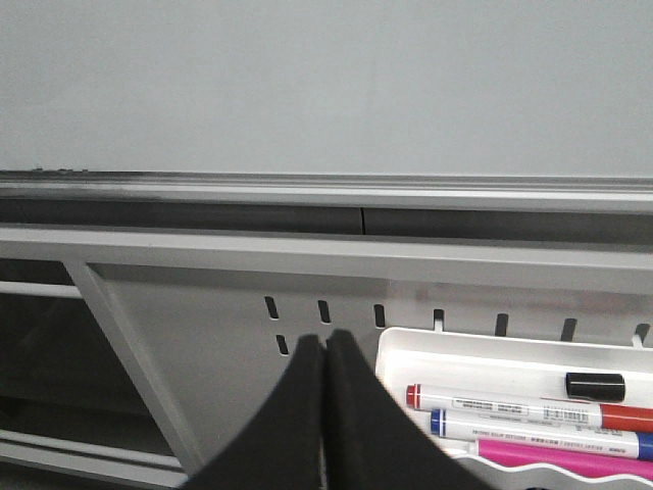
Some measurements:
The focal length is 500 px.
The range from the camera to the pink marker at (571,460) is 277 mm.
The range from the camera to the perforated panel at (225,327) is 390 mm.
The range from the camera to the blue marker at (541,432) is 291 mm.
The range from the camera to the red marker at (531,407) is 302 mm.
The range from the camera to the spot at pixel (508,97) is 231 mm.
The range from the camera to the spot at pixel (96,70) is 264 mm.
